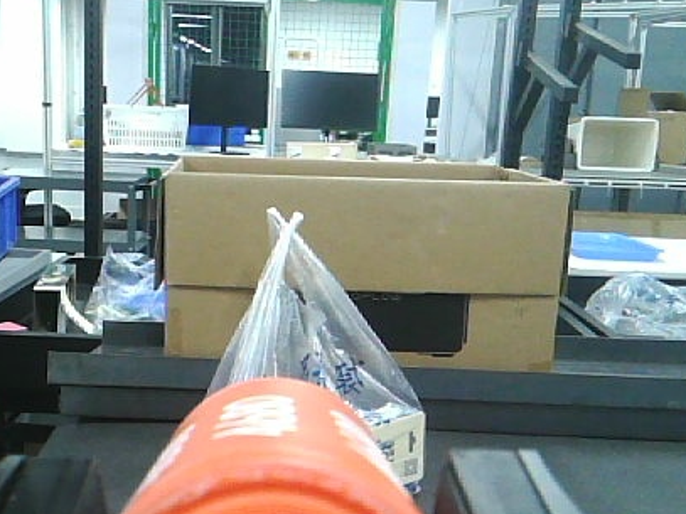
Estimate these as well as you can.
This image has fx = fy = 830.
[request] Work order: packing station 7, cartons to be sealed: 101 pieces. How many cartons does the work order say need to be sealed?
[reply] The work order says 101 cartons need to be sealed.
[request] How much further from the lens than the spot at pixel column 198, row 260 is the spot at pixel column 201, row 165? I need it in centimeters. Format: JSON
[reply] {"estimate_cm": 18.4}
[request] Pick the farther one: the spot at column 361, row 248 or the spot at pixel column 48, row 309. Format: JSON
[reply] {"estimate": "spot at pixel column 48, row 309"}
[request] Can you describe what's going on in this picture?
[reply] An orange object with white markings is close to the camera, with a clear plastic bag holding a small box and an open cardboard box behind it, in a workspace with shelves, desks and monitors.
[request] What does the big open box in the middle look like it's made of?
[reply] It appears to be made of brown cardboard.
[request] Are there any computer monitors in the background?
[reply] Yes, there are.
